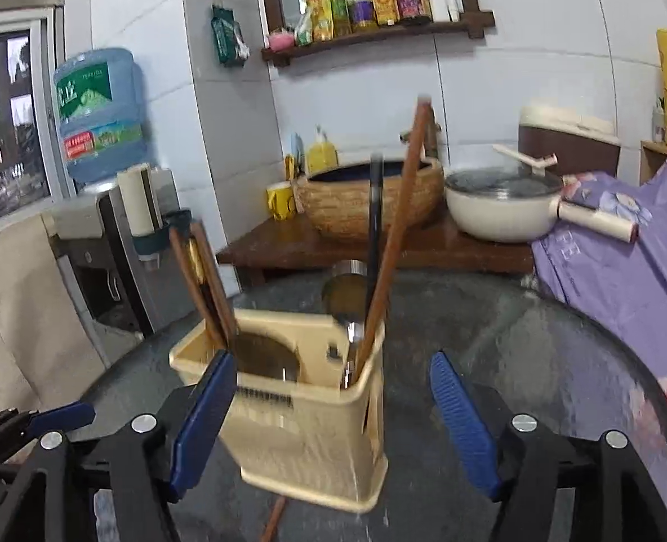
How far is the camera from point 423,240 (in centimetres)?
75.9

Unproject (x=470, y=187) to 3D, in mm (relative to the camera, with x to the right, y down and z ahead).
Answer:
(284, -172, 667)

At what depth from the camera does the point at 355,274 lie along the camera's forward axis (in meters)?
0.208

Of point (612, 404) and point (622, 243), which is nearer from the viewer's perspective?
point (612, 404)

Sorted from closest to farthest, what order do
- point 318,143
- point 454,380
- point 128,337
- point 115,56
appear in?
point 454,380, point 115,56, point 128,337, point 318,143

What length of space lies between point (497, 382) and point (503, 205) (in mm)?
392

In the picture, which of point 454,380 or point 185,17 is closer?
point 454,380

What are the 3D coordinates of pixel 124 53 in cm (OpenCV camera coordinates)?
(-60.1, -61.7, 71.3)

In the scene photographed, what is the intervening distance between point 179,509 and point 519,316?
49.2cm

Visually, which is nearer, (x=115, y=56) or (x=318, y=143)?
(x=115, y=56)

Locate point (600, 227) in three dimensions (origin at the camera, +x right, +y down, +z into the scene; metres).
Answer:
(0.499, -0.078, 0.505)

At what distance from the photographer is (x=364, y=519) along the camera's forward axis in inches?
9.30

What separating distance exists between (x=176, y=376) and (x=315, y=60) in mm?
1054

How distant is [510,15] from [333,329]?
3.583 ft

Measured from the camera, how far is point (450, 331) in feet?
1.509

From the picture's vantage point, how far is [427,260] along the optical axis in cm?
70.1

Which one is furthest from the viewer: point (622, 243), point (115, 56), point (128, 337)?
point (128, 337)

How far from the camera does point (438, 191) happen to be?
79.6 cm

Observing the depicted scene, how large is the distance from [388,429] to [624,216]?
1.871ft

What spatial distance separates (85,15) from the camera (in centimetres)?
76.2

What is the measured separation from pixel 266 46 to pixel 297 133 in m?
0.355

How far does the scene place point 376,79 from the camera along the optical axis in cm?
99.1

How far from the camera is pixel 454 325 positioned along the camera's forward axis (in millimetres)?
467
